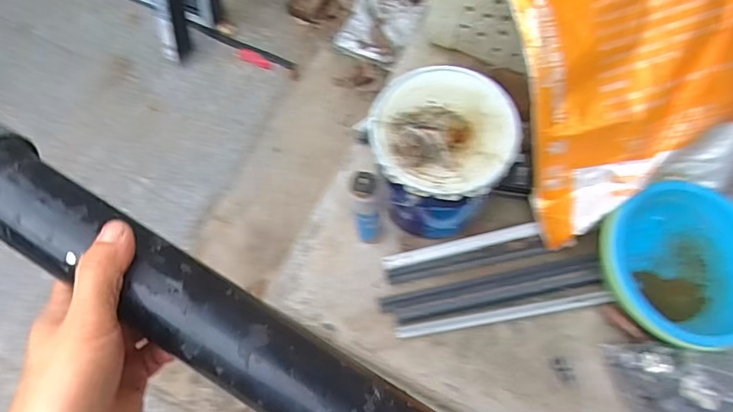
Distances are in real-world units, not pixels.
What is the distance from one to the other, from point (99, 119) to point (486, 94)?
1.288 m

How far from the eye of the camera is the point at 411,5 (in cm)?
177.2

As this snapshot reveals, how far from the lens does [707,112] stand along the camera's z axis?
1.111 m

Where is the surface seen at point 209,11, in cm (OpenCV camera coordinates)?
(-55.3, -68.5, 170.5)

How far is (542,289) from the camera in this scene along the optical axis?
1.227 metres

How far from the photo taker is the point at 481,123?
1018mm

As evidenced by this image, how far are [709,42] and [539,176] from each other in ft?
1.487

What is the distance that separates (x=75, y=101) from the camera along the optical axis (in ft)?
5.428

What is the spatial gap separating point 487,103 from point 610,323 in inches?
25.32

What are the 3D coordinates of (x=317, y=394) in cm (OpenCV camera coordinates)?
(-2.6, 10.0, 25.8)

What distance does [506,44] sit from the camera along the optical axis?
4.432 ft

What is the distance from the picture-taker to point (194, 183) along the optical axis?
1527 millimetres

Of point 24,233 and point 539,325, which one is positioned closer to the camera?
point 24,233

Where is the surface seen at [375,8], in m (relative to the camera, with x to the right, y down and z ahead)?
(0.031, -0.703, 1.729)

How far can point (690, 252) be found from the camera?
3.944ft

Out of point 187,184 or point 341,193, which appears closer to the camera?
point 341,193

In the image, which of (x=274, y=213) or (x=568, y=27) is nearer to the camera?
(x=568, y=27)

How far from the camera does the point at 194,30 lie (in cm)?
171.7

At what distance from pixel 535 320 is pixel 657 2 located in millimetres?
765

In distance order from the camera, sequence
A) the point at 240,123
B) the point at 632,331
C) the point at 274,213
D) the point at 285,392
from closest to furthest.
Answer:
the point at 285,392 → the point at 632,331 → the point at 274,213 → the point at 240,123

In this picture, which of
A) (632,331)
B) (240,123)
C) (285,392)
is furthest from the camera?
(240,123)

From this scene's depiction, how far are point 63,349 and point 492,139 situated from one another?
89.4cm

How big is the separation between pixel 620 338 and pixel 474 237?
40.8 centimetres
